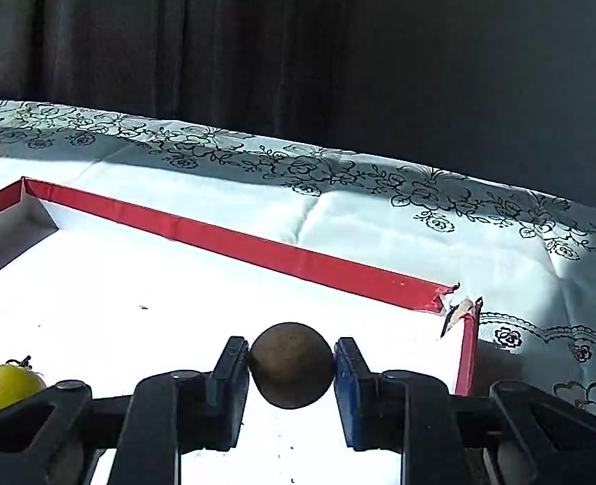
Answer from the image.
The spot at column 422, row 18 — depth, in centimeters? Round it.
~109cm.
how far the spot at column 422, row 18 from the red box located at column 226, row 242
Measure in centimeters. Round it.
~98cm.
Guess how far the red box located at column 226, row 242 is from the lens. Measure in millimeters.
~321mm.
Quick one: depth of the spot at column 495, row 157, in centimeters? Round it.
~113cm.
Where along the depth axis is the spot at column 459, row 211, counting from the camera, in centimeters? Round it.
~46cm.
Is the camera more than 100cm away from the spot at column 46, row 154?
No.
